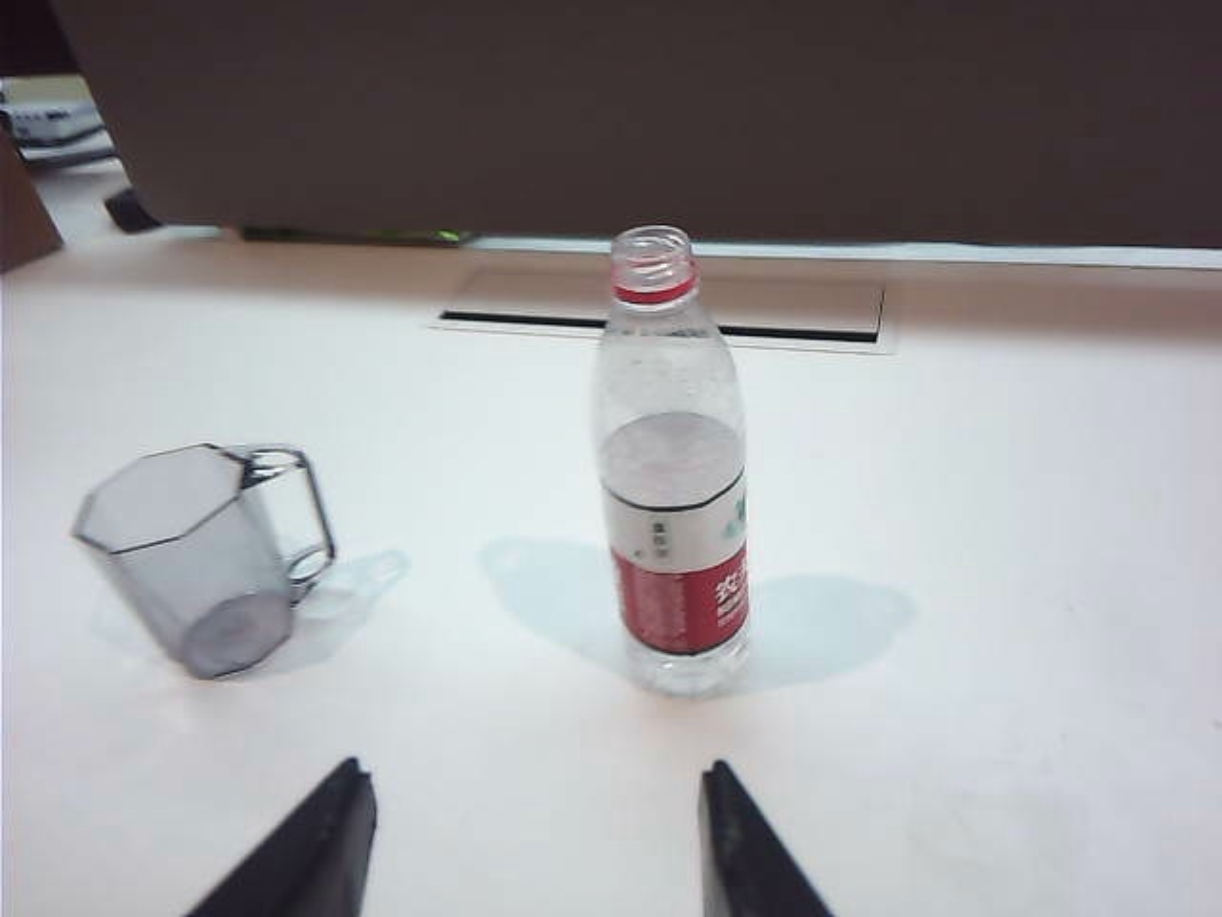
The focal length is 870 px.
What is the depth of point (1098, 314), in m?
0.65
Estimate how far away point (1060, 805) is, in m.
0.36
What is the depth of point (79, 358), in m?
0.78
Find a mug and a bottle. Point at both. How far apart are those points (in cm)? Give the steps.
Mug: at (222, 568), depth ≈ 42.6 cm
Bottle: at (669, 405), depth ≈ 32.1 cm
Gap in the image plane ≈ 22.5 cm
Depth gap = 42.6 - 32.1 = 10.5 cm
Total distance = √(gap in the image plane² + depth gap²) = √(22.5² + 10.5²) = 24.8 cm
